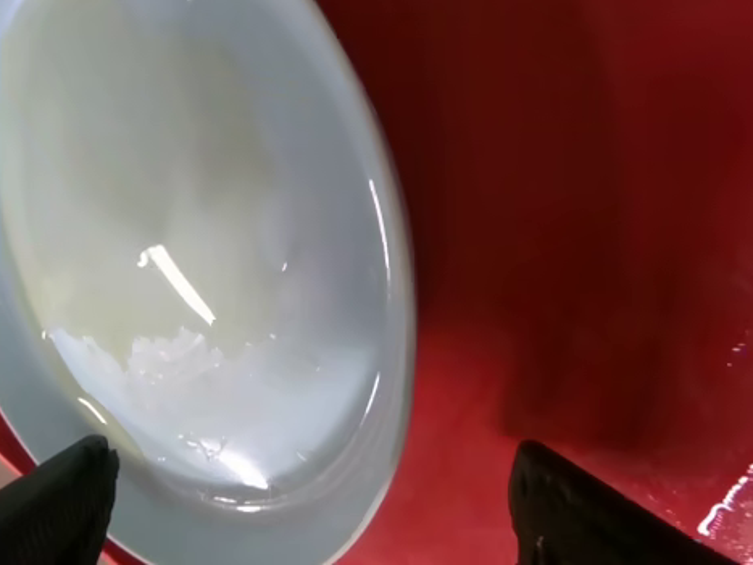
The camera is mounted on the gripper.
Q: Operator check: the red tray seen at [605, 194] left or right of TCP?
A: right
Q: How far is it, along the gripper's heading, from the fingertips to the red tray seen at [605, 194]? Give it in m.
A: 0.010
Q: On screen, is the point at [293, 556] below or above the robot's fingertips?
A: below
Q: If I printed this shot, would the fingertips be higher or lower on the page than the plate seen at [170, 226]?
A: lower
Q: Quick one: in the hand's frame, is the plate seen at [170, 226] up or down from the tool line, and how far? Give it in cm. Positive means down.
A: -2.7
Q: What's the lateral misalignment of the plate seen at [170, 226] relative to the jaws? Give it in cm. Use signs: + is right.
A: -3.5
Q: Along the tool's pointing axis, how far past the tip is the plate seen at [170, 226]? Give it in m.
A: 0.051
